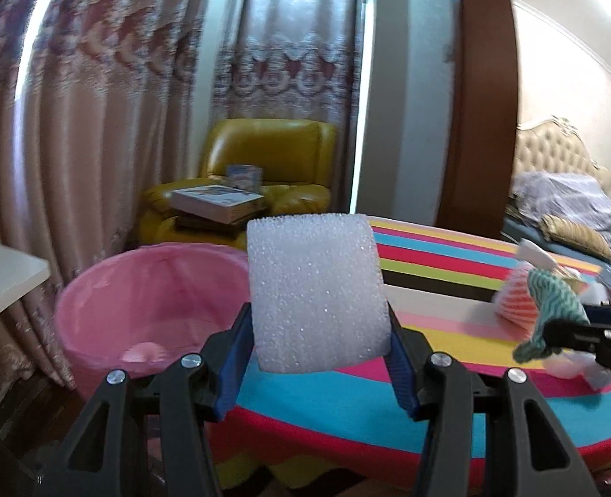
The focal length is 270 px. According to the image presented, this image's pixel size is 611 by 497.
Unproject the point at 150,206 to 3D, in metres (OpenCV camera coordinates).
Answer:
(-0.766, -0.201, 1.163)

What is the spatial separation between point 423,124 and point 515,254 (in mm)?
837

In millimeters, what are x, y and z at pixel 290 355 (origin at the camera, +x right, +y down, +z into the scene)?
(-5, 37, 87)

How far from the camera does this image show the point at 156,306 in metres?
0.359

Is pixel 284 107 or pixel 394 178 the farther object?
pixel 284 107

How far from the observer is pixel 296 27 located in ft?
4.872

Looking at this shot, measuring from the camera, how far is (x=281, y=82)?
5.547 feet

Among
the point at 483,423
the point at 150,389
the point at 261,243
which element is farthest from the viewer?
the point at 483,423

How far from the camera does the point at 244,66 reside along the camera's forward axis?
64.98 inches

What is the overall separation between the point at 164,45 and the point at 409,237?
5.032 feet

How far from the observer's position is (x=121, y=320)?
31.2cm

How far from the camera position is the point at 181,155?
1.455m

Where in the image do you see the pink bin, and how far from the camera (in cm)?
[151,300], 35.4 cm

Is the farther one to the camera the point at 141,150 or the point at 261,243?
the point at 141,150

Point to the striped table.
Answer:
(450, 348)

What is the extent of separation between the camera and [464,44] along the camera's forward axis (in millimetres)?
594

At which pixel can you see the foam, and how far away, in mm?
(316, 291), 96 mm

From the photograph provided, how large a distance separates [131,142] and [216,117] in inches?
33.03

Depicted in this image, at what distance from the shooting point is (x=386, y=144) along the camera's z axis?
5.035 ft

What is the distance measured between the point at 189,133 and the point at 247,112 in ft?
1.788
